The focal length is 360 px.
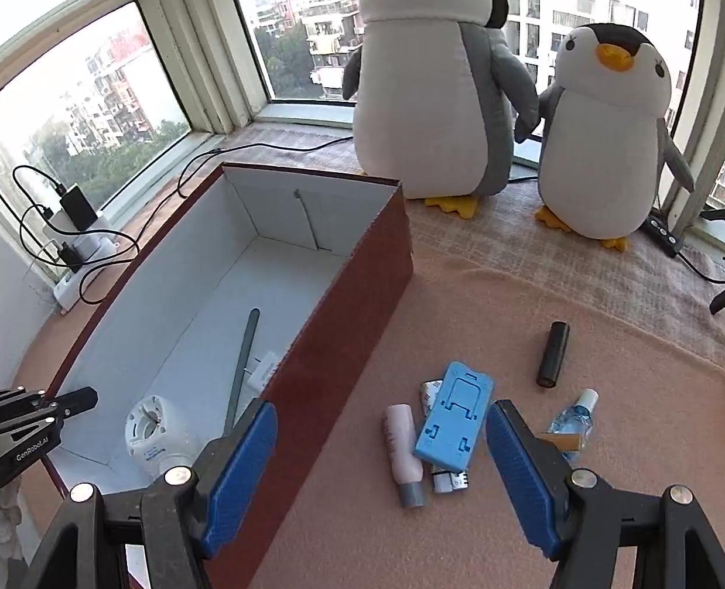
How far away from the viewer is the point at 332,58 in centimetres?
46.8

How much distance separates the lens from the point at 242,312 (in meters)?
0.334

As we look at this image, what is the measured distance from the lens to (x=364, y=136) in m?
0.360

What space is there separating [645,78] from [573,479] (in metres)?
0.288

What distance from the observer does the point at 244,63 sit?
513 millimetres

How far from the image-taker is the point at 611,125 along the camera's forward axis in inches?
8.64

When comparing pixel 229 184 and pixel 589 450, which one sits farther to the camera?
pixel 229 184

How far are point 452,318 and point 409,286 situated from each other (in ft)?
0.166

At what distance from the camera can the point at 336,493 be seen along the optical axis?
0.737 feet

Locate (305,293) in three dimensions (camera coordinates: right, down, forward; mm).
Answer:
(-53, -1, 334)

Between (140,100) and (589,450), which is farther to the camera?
(140,100)

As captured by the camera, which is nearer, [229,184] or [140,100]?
[229,184]

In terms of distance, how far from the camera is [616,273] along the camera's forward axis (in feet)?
0.938

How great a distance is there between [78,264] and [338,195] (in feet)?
1.370

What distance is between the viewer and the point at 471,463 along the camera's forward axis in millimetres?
220

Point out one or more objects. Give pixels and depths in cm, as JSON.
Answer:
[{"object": "blue stand", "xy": [455, 414], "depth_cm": 22.9}]

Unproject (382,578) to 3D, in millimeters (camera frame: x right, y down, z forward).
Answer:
(11, 186, 183)

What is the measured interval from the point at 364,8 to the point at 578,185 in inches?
10.16
